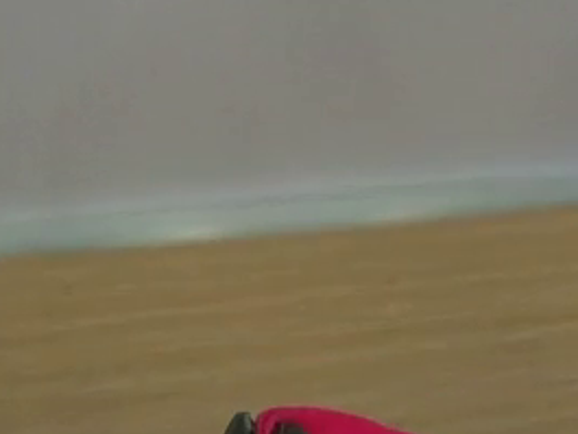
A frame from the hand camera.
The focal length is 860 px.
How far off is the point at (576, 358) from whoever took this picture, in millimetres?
approx. 607 mm
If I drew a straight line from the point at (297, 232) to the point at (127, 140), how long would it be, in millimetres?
approx. 144 mm
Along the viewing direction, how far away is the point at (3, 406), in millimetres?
approx. 546 mm
